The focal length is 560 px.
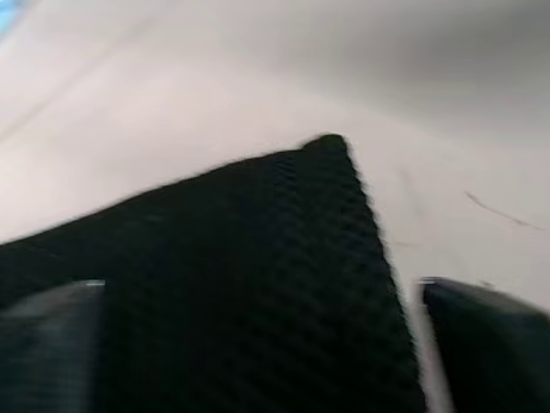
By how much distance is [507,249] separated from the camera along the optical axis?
126 mm

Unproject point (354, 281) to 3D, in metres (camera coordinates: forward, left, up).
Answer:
(0.100, -0.014, -0.013)

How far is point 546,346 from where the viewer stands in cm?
7.2

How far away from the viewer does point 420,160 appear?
0.497 ft

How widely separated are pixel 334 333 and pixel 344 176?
4.2 centimetres

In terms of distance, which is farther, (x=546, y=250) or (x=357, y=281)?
(x=546, y=250)

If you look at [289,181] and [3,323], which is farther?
[289,181]

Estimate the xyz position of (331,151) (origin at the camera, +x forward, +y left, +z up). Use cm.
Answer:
(13.1, -1.3, 1.3)

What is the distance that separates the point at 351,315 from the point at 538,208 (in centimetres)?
6.3

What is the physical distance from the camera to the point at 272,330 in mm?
95

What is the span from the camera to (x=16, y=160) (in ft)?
0.71

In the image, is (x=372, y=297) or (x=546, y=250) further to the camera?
(x=546, y=250)

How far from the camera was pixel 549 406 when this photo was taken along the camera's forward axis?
6.6 centimetres

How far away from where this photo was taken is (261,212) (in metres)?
0.12

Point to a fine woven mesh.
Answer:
(177, 339)

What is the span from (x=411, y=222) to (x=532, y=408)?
71mm

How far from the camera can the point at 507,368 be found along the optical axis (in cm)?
7.3

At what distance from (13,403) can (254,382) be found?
4.1cm
